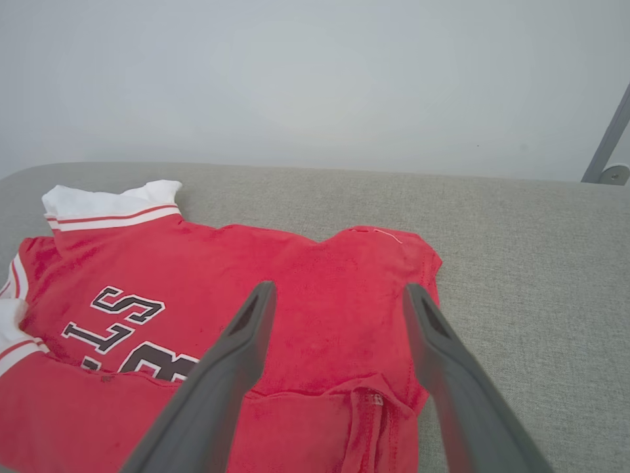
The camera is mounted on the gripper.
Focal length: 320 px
> What's the straight distance from the point at <594, 74> over to the point at <364, 445>, in cm?
Around 51.7 cm.
> What's the straight distance from the point at <30, 357> over to the point at <627, 397>, in cm?
Around 41.3 cm.
> What's the straight distance from the point at <263, 231> over to the point at <79, 269>, in cm?
Around 17.8 cm.
